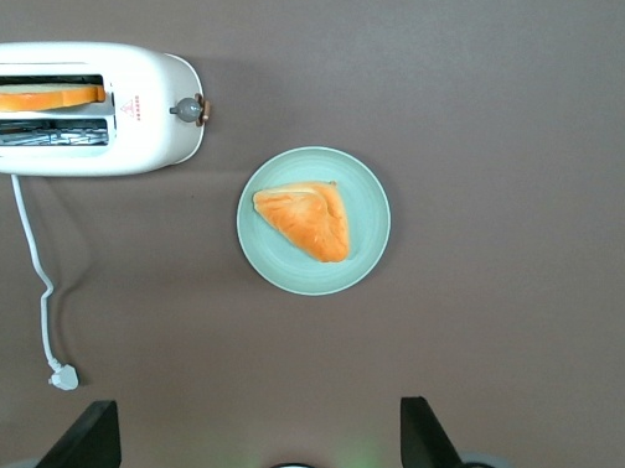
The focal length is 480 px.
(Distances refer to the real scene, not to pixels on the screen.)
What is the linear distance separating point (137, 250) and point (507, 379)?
562 mm

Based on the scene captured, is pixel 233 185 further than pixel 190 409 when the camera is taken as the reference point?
No

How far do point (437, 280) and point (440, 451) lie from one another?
57.4cm

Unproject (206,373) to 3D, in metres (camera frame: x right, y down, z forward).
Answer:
(-0.158, 0.207, 0.704)

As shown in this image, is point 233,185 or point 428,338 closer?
point 233,185

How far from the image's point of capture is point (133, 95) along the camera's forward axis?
17.58 inches

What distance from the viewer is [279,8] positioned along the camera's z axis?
0.576 m

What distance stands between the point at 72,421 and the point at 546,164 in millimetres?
783

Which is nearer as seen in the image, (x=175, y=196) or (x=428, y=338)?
(x=175, y=196)

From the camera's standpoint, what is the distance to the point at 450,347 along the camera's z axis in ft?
2.265

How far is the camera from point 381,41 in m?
0.585

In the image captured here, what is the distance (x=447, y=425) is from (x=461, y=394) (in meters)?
0.056

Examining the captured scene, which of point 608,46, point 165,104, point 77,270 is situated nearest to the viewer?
point 165,104

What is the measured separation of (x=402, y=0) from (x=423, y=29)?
42 millimetres

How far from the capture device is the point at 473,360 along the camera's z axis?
69.5cm

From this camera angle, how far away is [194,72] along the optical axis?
0.578m

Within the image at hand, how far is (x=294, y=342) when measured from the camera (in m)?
0.690

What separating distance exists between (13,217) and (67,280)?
0.374 feet

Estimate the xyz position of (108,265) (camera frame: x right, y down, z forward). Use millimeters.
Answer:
(-288, 45, 662)

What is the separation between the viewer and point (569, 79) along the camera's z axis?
1.958 feet

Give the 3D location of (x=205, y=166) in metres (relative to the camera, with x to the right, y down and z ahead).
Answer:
(-0.142, -0.089, 0.626)

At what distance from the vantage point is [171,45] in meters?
0.587

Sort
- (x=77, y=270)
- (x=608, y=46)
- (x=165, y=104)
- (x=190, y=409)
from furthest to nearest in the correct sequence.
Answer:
(x=190, y=409), (x=77, y=270), (x=608, y=46), (x=165, y=104)
